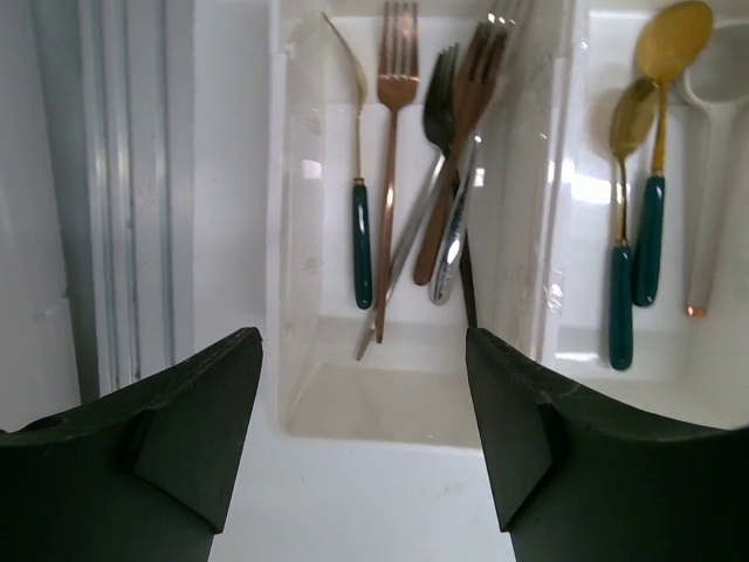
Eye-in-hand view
what's the forward distance to the copper fork at (399,47) from the fingertips along the tool axis
(in millimetres) Leave out the unit.
221
Is the teal handle at (651,219) less than 480 mm from the gripper's fingertips?
yep
right shift needed to reach the copper fork at (399,47)?
yep
